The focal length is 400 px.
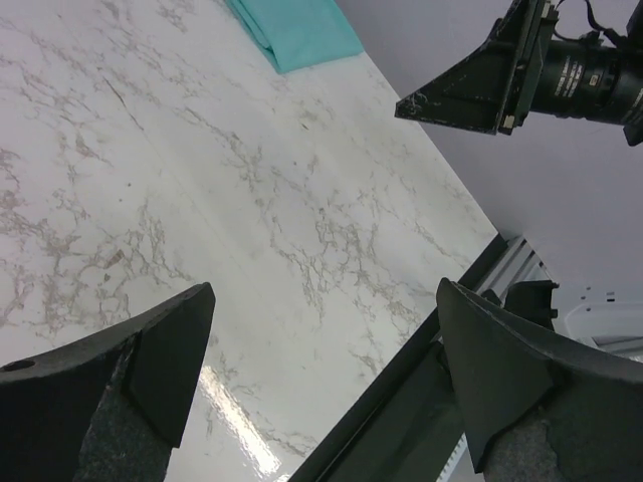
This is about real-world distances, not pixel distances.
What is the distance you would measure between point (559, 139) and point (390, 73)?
37.3 centimetres

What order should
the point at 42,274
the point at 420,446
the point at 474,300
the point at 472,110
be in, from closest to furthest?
the point at 474,300 < the point at 472,110 < the point at 42,274 < the point at 420,446

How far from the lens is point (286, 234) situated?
0.535 m

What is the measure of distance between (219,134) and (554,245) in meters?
0.691

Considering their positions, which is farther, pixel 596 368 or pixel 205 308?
pixel 205 308

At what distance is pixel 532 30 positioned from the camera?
26.5 centimetres

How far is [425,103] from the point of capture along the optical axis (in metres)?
0.308

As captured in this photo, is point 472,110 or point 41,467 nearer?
point 41,467

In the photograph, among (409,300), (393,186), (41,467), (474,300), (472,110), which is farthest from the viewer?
(393,186)

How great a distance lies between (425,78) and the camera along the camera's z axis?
2.709 ft

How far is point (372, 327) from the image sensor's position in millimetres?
548

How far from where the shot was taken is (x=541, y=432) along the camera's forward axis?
78 mm

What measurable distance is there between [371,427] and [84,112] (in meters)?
0.511

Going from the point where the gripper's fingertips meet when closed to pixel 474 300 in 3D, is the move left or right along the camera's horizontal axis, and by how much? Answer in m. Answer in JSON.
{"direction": "right", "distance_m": 0.048}

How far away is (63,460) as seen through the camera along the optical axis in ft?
0.225

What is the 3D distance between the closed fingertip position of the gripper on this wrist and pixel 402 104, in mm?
217

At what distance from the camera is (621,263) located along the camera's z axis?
29.36 inches

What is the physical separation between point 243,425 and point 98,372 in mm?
380

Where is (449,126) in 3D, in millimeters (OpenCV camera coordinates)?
(97, -92, 310)

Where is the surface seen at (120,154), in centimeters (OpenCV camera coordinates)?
(-24.4, -10.4, 46.0)

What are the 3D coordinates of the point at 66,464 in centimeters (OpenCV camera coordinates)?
(-4.7, 4.0, 7.0)

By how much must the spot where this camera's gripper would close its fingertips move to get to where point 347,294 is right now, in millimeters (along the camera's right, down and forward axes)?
(30, 54, 399)

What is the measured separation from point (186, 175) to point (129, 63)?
17.4 centimetres

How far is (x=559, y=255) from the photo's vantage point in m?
0.812

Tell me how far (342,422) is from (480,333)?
1.349ft

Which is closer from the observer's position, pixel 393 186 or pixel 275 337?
pixel 275 337

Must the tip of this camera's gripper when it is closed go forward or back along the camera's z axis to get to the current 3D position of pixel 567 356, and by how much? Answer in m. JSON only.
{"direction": "back", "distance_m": 0.068}
